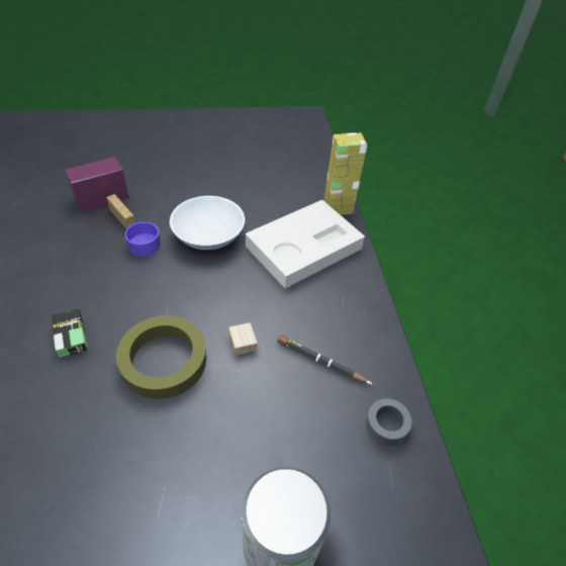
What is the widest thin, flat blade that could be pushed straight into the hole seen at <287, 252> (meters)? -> 0.042 m
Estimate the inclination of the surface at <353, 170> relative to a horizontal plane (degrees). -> 90°
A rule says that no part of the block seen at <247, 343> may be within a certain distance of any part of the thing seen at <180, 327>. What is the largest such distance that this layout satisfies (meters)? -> 0.035 m
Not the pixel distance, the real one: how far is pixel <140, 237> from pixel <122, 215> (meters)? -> 0.042 m
